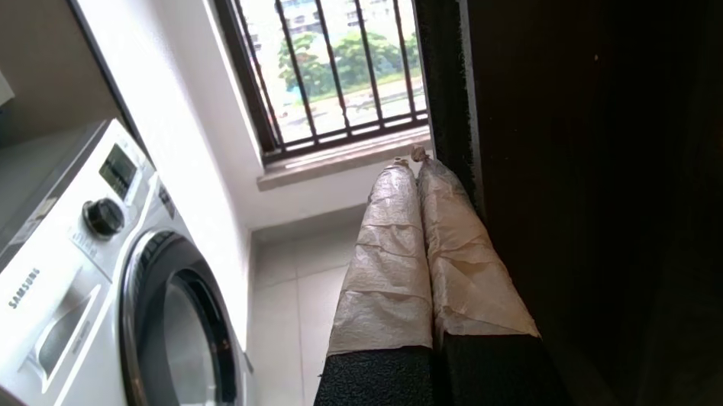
Comparing how far the point at <200, 130> and the point at <15, 9> are from the camera, the nearer is the point at <15, 9>.
Between the point at <27, 98> and the point at <107, 328>, the lens is nearest to the point at <107, 328>.
From the viewpoint of this photo, the point at <50, 152> is 898 mm away.
In this image, the depth of the point at <281, 146> is roughly 2137 mm.
Looking through the camera, the point at <384, 71> is about 2104 mm away.
Taking depth into account, the point at <107, 328> and the point at <27, 98> are 603 mm apart.
